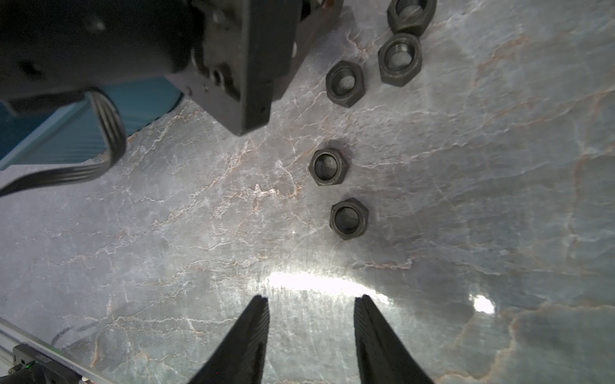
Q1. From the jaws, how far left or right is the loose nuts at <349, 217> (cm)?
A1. right by 2.4 centimeters

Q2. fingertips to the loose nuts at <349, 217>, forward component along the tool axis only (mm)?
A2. ~45 millimeters

